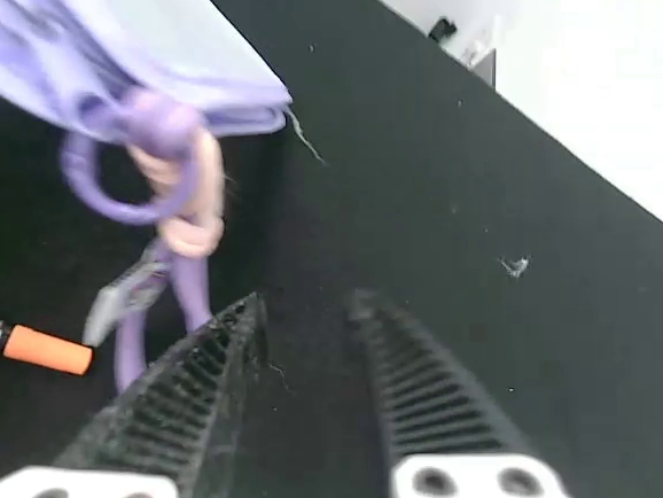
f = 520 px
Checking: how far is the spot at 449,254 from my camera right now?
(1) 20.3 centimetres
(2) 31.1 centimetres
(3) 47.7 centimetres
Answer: 2
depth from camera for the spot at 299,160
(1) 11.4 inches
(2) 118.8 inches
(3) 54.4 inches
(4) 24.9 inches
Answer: 1
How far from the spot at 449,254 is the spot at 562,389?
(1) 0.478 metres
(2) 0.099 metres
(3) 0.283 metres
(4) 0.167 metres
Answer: 2
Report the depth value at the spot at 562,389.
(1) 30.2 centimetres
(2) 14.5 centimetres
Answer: 1
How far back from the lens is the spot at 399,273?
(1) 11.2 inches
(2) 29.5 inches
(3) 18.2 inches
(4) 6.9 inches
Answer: 1
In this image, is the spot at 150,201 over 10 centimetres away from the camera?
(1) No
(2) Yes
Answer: 2
